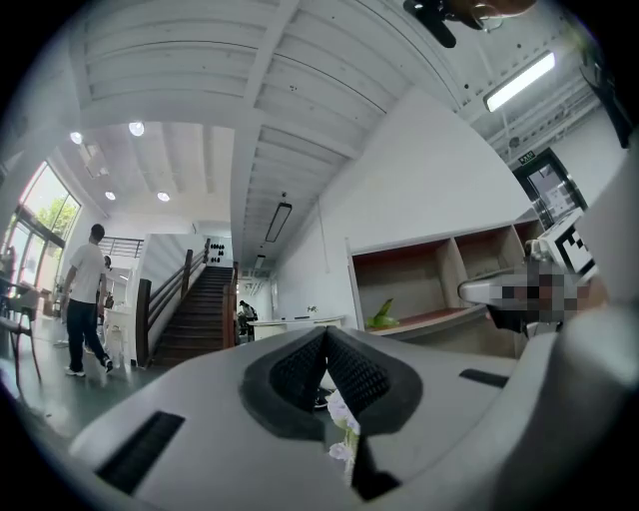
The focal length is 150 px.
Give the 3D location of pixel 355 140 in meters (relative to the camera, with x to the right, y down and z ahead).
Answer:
(0.362, -1.203, 1.338)

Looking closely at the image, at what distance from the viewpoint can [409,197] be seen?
2.987 feet

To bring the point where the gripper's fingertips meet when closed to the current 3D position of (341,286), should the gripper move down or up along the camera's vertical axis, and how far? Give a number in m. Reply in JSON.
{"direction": "down", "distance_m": 0.278}

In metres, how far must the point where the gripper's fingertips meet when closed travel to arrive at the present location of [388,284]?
0.42

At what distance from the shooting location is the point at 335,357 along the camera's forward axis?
0.09 m

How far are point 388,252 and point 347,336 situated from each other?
361mm

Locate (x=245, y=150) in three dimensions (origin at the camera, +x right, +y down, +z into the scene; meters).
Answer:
(-0.751, -1.034, 1.220)

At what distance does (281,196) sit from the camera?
2.05 m

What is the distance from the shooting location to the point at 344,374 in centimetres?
8.1

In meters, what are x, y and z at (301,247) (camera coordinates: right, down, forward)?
(-0.339, -0.130, 2.498)

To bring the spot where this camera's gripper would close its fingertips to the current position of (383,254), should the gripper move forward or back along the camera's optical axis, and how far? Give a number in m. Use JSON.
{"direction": "forward", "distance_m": 0.300}

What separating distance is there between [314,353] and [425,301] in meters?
0.49

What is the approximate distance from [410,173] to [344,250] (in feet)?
2.96

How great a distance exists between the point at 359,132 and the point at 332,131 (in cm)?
27.7

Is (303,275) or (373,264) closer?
(373,264)

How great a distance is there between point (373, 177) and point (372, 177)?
0.55 inches

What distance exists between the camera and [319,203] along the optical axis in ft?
6.83

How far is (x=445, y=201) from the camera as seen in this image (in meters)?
0.69

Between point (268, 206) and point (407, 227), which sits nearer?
point (407, 227)

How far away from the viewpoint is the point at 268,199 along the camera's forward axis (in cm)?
206.0

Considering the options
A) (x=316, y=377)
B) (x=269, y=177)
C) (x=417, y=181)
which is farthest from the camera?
(x=269, y=177)

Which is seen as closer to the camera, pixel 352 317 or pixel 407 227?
pixel 407 227

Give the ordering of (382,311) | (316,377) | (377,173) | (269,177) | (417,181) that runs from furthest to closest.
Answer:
(269,177) > (377,173) > (417,181) > (382,311) > (316,377)

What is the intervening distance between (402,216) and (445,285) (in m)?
0.70

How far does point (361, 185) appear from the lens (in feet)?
4.43

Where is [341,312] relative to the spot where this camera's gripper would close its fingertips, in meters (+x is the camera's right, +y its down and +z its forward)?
(0.203, 0.541, 1.362)

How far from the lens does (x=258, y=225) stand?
2.56 metres
